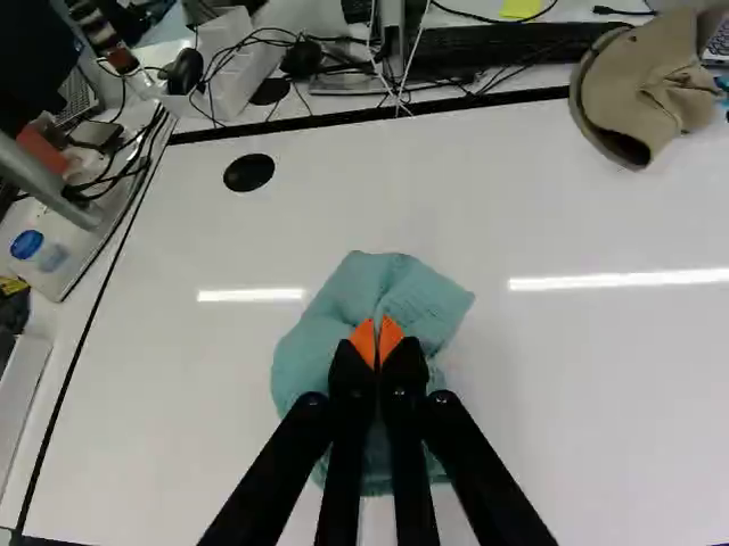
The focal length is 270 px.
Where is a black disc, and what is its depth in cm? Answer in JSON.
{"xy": [248, 173], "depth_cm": 44.4}
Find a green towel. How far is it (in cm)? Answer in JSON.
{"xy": [330, 323], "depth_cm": 18.2}
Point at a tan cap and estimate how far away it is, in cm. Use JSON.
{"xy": [656, 98], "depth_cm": 37.7}
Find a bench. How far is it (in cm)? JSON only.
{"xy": [534, 398], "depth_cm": 26.2}
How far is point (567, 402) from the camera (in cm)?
25.7
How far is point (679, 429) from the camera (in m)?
0.236
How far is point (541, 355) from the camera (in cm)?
27.8
